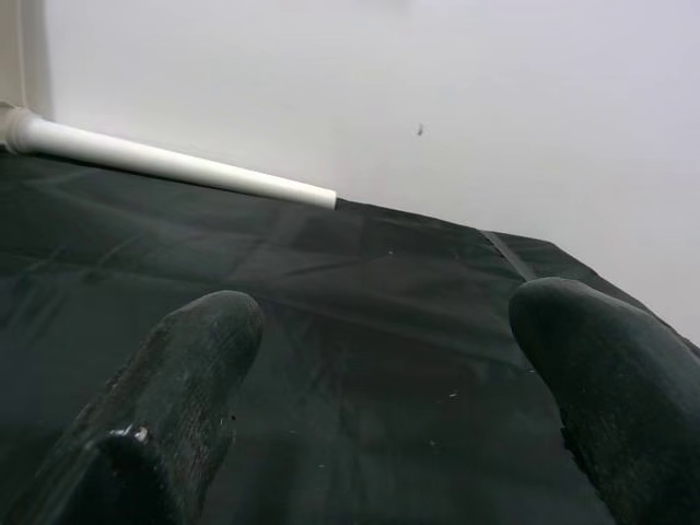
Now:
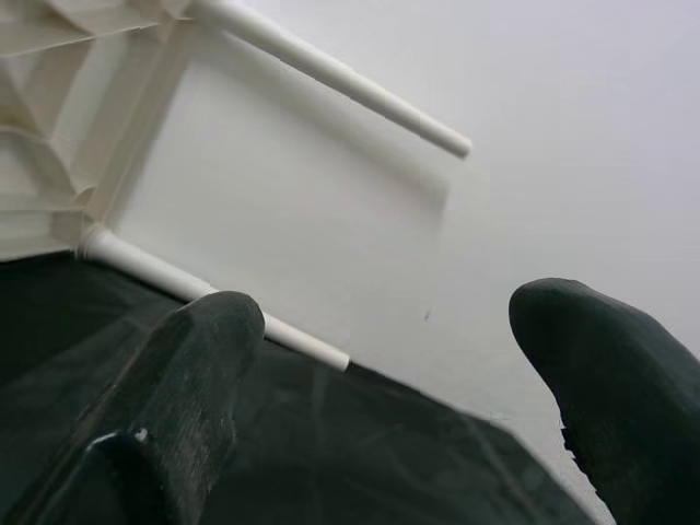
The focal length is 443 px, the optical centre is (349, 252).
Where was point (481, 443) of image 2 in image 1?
[502, 253]
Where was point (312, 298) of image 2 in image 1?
[279, 138]
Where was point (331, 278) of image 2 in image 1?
[294, 109]
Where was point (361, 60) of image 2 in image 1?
out of view
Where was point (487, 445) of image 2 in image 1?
[509, 254]
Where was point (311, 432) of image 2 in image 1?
[266, 265]
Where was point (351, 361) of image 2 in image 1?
[339, 197]
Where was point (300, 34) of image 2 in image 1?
out of view
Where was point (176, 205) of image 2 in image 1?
[96, 68]
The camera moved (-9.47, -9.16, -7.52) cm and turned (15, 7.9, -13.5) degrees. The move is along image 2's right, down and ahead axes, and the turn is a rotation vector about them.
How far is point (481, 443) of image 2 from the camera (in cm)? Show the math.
Same point in image 1: (502, 253)
Lens distortion: small
Corrected for the turn = (502, 253) rotated by (-15, -7.9, 13.5) degrees = (424, 398)
Shift in x = 424 - 481 = -57 px
Pixels from centre = 424 - 349 = 75 px
Depth = (focal length * move right - pixels from centre * move ahead) / shift = (443 * (-9.47) - 75 * (-7.52)) / (-57) = (-4195.21 - (-564)) / (-57) = -3631.21 / (-57) = 63.7 cm
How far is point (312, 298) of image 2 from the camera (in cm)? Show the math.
Same point in image 1: (279, 138)
Lens distortion: small
Corrected for the turn = (279, 138) rotated by (-15, -7.9, 13.5) degrees = (234, 234)
Shift in x = 234 - 312 = -78 px
Pixels from centre = 234 - 349 = -115 px
Depth = (focal length * move right - pixels from centre * move ahead) / shift = (443 * (-9.47) - (-115) * (-7.52)) / (-78) = (-4195.21 - 864.8) / (-78) = -5060.01 / (-78) = 64.9 cm
